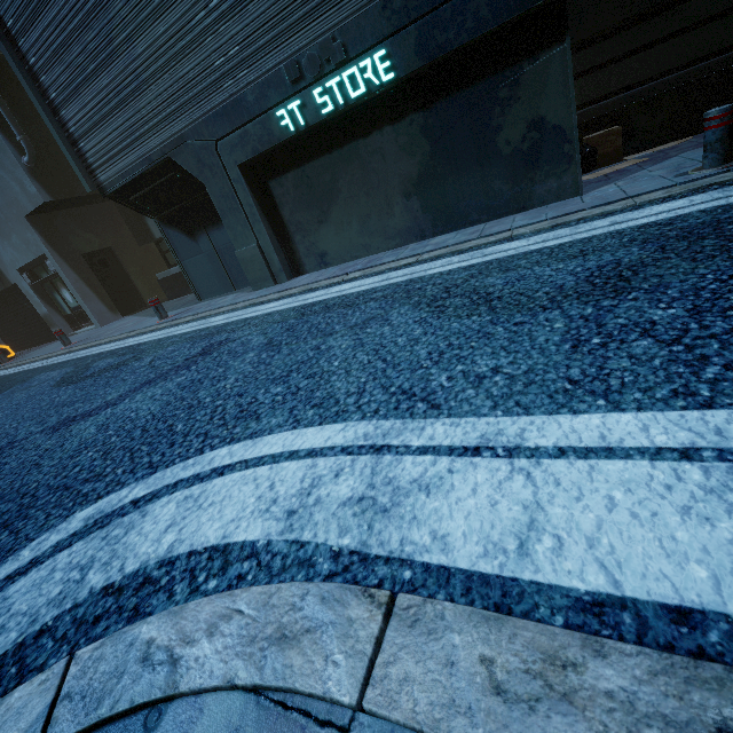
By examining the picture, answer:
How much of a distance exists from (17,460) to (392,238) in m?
5.64

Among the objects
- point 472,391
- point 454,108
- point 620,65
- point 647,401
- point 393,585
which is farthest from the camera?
point 620,65

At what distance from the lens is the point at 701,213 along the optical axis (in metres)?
3.01

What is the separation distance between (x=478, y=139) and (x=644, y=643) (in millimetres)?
5852

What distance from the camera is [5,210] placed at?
12.1m

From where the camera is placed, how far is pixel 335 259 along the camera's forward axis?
22.9ft

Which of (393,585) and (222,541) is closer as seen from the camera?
(393,585)

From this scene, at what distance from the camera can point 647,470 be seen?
1.17m

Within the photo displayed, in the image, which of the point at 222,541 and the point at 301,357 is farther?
the point at 301,357

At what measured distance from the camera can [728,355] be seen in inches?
58.8

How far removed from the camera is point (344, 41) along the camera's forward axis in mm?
4961

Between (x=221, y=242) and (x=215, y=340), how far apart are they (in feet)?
14.8

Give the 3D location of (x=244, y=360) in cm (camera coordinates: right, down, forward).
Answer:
(-125, -6, 376)

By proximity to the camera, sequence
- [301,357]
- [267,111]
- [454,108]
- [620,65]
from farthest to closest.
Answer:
[620,65]
[267,111]
[454,108]
[301,357]

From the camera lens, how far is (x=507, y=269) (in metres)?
3.44

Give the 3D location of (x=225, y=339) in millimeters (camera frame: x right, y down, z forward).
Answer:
(-1894, -360, 4906)

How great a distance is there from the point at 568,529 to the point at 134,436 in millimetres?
3063

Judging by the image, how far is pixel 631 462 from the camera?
47.9 inches

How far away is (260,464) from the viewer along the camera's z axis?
196cm

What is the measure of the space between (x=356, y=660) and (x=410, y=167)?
6.12 metres

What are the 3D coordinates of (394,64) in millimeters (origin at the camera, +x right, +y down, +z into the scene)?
(374, -4017, 4879)

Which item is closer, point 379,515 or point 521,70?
point 379,515

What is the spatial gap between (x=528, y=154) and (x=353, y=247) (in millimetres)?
3082
